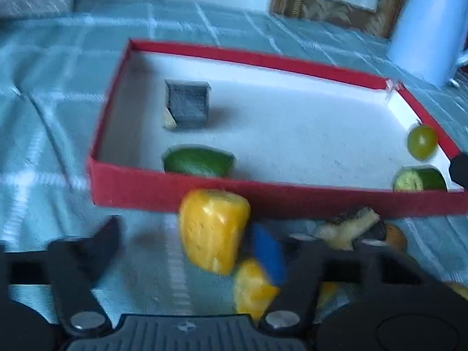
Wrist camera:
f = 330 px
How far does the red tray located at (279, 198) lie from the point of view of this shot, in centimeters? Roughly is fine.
18 centimeters
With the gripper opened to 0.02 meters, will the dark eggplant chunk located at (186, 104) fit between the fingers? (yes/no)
no
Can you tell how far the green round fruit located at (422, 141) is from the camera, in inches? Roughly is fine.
10 inches
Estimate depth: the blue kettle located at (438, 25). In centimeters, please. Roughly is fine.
46 centimeters
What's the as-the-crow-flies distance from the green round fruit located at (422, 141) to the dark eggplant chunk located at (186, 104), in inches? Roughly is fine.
9 inches
